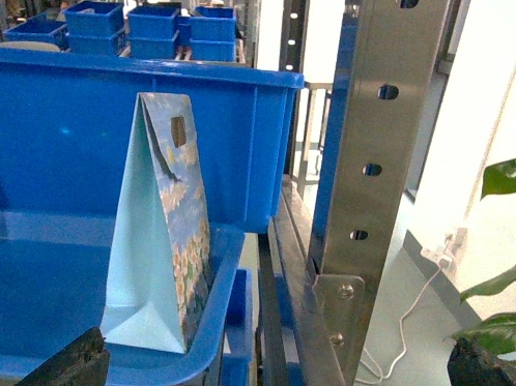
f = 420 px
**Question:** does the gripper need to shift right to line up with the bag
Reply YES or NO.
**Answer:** NO

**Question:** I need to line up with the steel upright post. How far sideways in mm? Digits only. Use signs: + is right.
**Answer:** +72

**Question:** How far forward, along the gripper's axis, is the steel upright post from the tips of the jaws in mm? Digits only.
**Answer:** 191

